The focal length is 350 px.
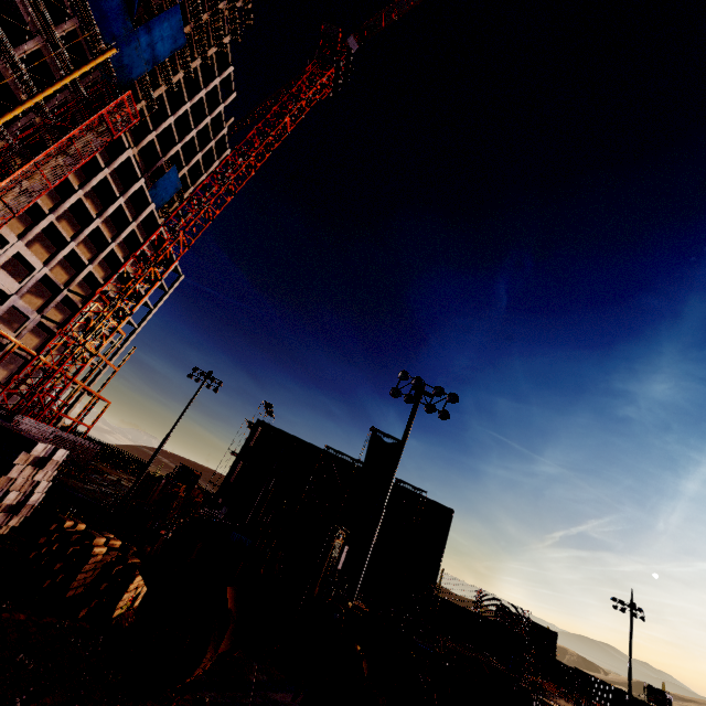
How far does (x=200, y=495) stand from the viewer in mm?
36375

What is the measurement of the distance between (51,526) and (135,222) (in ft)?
152

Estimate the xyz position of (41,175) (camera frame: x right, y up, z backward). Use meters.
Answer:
(-29.13, 16.55, -33.00)

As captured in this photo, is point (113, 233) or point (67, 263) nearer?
point (67, 263)

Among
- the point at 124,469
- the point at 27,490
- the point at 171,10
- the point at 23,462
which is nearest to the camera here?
the point at 23,462

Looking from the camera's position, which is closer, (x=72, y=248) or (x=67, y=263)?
(x=72, y=248)

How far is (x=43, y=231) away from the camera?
39188 mm

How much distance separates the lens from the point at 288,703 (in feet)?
31.1

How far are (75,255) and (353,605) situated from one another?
1936 inches

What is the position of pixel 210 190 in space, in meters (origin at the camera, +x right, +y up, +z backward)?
(-26.73, 30.45, -66.06)

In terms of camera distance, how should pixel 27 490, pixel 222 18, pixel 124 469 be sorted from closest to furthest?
pixel 27 490, pixel 222 18, pixel 124 469

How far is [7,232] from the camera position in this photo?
107 feet

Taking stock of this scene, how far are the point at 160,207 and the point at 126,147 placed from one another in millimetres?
12736

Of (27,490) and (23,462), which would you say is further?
(27,490)

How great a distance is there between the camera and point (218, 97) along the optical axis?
190ft

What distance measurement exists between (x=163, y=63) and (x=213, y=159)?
20318 mm

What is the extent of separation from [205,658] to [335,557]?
3.84m

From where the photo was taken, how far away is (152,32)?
39719 millimetres

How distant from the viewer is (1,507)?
10945mm

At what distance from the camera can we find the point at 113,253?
1831 inches

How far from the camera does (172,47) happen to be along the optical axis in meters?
43.0

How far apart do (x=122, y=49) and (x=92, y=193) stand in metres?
16.0

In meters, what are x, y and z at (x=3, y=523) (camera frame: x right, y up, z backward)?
(-11.18, -5.46, -11.30)
